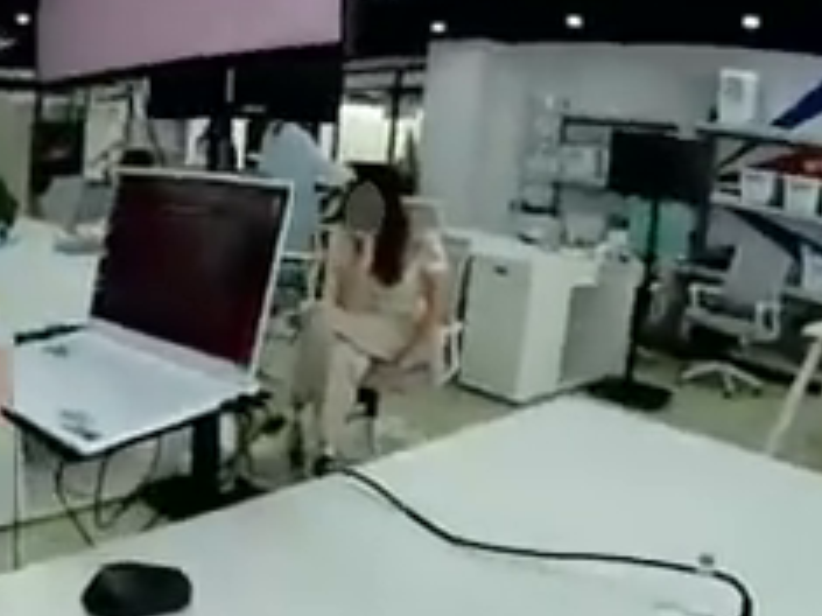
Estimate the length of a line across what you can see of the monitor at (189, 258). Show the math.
Actual span ≈ 22.4 cm
Edge pixels: (172, 343), (207, 175)
Apparent span = √((207 − 172)² + (343 − 175)²) = 172 px
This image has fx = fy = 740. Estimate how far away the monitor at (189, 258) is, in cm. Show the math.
Distance from the camera = focal length × actual span / apparent span = 740 × 22.4 / 172 = 96.4 cm
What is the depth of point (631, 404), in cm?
412.0
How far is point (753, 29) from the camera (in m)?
5.324
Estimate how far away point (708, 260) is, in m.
5.350
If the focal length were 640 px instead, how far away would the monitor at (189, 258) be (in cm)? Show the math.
Distance from the camera = focal length × actual span / apparent span = 640 × 22.4 / 172 = 83.3 cm
